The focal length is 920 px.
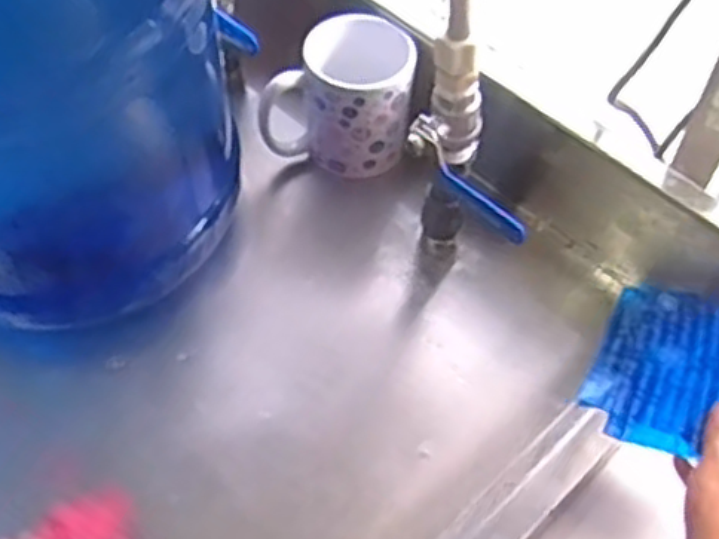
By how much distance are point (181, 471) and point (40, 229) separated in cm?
18.1

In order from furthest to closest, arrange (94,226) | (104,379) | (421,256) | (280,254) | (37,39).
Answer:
(280,254) → (421,256) → (104,379) → (94,226) → (37,39)

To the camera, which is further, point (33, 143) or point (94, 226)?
point (94, 226)

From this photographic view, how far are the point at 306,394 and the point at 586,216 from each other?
253 millimetres

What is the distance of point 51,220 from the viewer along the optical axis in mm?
550

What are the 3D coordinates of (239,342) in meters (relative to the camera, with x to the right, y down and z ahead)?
(-0.087, 0.053, 0.660)

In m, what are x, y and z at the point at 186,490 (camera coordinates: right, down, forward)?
(-0.112, 0.143, 0.587)

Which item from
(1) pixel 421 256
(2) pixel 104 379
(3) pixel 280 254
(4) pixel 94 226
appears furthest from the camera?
(3) pixel 280 254

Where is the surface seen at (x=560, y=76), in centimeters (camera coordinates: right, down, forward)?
(14.0, -13.4, 65.0)

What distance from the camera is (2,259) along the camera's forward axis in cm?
56.6

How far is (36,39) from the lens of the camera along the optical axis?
477 mm

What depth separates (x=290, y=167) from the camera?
0.77 meters

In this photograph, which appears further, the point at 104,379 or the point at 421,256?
the point at 421,256

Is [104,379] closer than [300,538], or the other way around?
[300,538]

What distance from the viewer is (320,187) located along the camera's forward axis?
78.9 cm

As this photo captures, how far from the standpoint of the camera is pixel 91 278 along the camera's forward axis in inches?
23.30

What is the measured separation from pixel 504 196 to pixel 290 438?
0.874 feet

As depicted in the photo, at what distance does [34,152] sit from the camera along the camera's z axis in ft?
1.68

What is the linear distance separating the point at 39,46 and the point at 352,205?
1.217 feet

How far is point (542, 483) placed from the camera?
60.0 cm

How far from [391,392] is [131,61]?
28.1 centimetres

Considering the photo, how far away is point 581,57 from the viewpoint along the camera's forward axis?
654 millimetres

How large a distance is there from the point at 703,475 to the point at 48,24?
43.8 cm
